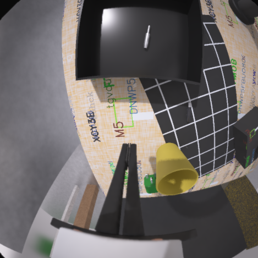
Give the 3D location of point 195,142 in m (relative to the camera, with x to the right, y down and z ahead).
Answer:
(0.157, 0.031, 0.229)

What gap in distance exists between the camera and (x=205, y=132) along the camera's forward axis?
0.215 m

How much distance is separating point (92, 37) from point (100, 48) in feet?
0.104

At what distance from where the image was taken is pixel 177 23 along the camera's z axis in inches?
4.88

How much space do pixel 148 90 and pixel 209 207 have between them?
767 mm

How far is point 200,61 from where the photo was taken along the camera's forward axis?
0.116m

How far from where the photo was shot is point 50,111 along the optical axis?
1.569ft

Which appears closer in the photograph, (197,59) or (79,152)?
(197,59)

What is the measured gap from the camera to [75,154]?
118.0cm

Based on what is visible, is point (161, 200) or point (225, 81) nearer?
point (225, 81)

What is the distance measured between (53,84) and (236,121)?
0.784 metres

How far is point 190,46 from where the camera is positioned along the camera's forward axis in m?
0.135

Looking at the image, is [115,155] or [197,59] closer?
[197,59]

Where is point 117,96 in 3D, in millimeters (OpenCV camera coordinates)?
(-22, -60, 200)

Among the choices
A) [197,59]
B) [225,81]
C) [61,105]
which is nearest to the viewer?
[197,59]

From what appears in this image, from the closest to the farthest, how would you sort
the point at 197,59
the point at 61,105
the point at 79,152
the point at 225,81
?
the point at 197,59, the point at 225,81, the point at 61,105, the point at 79,152

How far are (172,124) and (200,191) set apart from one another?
69.1 cm

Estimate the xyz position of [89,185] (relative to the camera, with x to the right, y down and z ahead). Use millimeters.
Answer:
(-586, 806, 1393)

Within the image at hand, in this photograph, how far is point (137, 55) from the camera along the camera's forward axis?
0.530 feet

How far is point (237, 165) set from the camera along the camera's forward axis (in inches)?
10.11

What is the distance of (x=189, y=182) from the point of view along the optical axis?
0.175 m

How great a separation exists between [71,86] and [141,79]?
13.9 centimetres

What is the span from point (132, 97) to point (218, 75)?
186 mm
